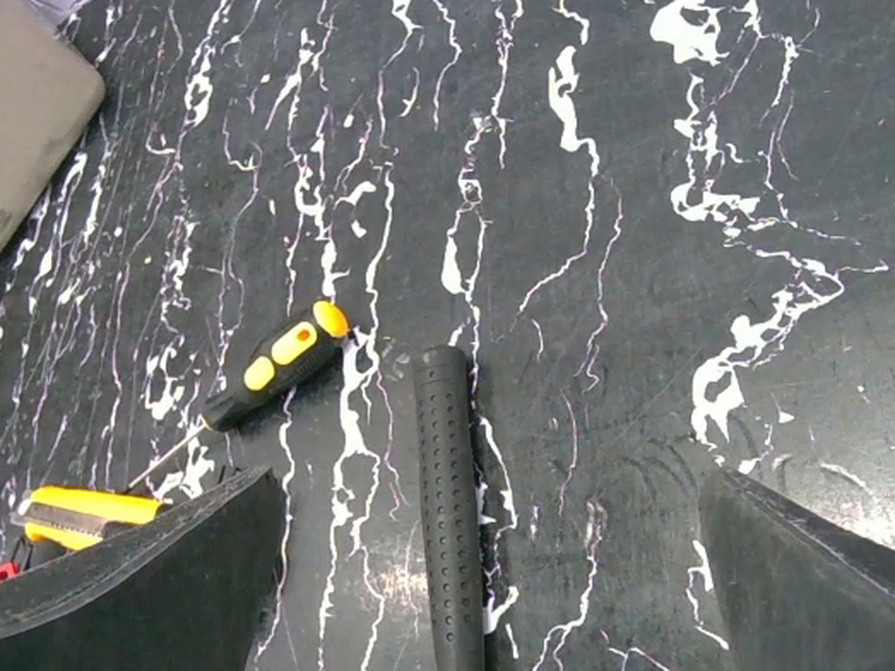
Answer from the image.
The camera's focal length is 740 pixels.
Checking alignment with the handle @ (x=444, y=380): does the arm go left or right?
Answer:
left
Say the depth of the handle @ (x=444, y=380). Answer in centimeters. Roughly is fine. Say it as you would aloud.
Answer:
twenty-eight centimetres
